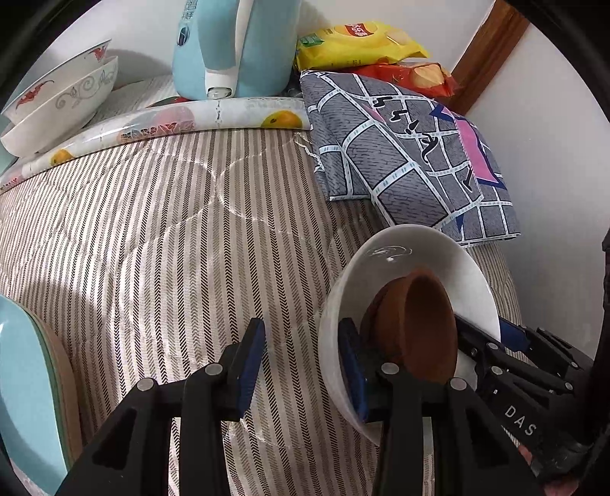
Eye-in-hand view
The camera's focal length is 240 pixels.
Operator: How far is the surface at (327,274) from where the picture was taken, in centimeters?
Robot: 15.9 centimeters
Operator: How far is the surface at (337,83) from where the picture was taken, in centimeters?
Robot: 15.1 centimeters
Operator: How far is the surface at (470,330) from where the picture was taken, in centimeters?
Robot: 11.7 centimeters
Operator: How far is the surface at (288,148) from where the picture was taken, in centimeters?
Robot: 19.7 centimeters
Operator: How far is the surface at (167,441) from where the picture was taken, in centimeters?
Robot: 5.2 centimeters
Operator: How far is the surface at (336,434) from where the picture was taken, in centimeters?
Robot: 11.7 centimeters
